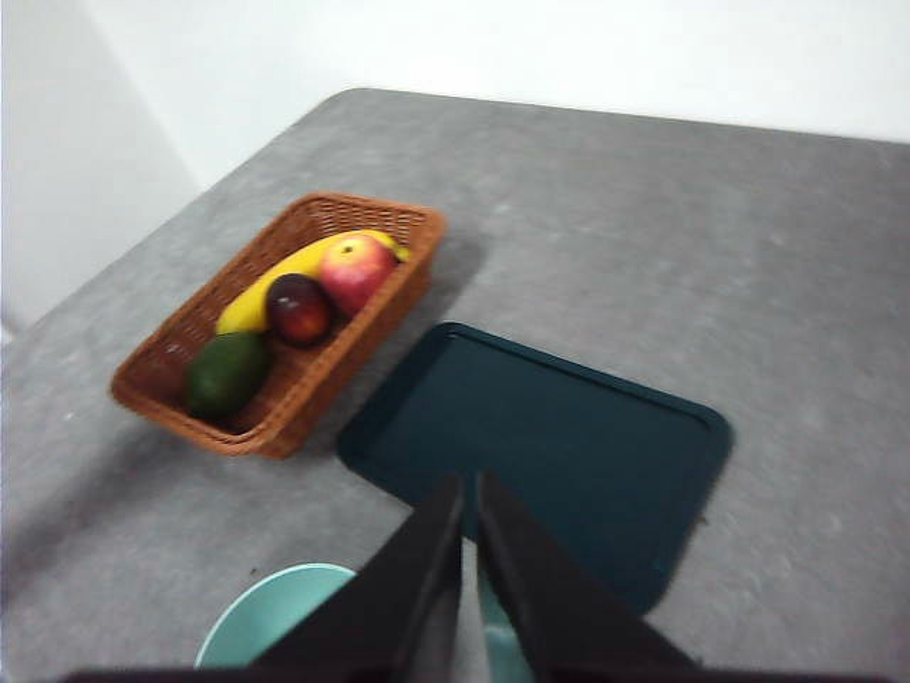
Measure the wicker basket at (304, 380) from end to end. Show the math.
Actual size: about 29.7 cm
Endpoints: (180, 434), (410, 205)
Size in the image = sqrt((410 - 180)^2 + (434 - 205)^2) = 325 px
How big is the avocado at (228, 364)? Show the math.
Actual size: about 7.3 cm
Endpoints: (228, 333), (228, 413)
Size in the image = 413 - 333 = 80 px
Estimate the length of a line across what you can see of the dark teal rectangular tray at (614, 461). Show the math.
Actual size: about 27.3 cm
Endpoints: (390, 376), (696, 520)
Size in the image = sqrt((696 - 390)^2 + (520 - 376)^2) = 338 px
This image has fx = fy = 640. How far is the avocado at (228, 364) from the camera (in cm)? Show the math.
Distance = focal length * actual size / size in the image = 640 * 7.3 / 80 = 58.4 cm
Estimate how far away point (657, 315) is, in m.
0.550
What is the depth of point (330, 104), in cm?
100.4
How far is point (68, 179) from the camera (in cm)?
113.8
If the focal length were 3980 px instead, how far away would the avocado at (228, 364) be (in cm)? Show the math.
Distance = focal length * actual size / size in the image = 3980 * 7.3 / 80 = 363.2 cm
